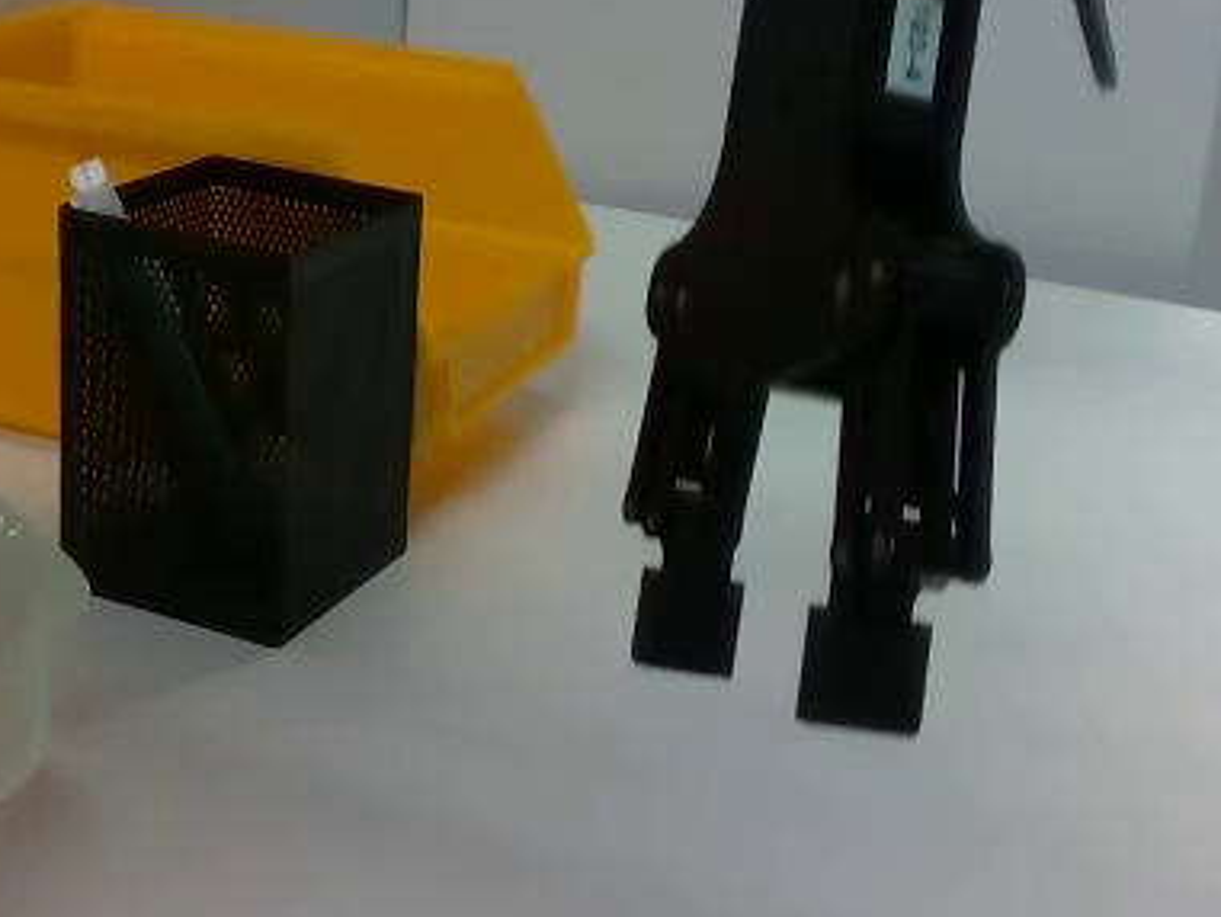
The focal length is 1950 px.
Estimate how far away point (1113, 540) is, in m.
0.618
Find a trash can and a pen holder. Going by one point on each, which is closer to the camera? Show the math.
Trash can: pixel (184, 145), depth ~ 58.1 cm
Pen holder: pixel (238, 402), depth ~ 49.8 cm
Compare the depths: 49.8 < 58.1
Answer: pen holder
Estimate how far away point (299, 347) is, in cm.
49.2
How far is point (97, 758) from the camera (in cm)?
45.7
